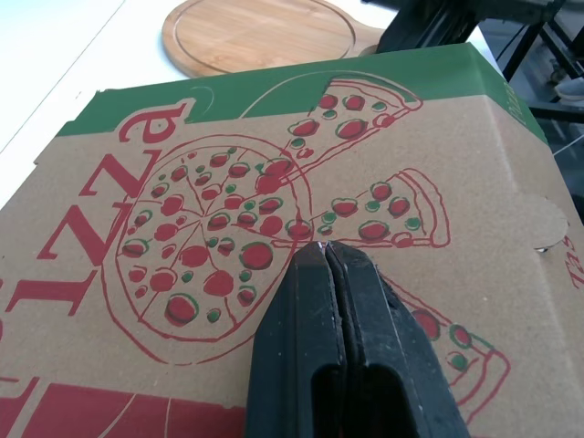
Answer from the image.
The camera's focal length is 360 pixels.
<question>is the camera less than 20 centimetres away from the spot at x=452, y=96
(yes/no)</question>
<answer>yes</answer>
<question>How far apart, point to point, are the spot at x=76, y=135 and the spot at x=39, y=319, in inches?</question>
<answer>around 4.0 inches</answer>
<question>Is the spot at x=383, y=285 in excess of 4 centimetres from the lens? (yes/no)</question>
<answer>yes</answer>
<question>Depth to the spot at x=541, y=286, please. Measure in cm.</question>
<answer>around 8.9 centimetres</answer>
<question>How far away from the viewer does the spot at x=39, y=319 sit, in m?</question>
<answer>around 0.116 metres</answer>
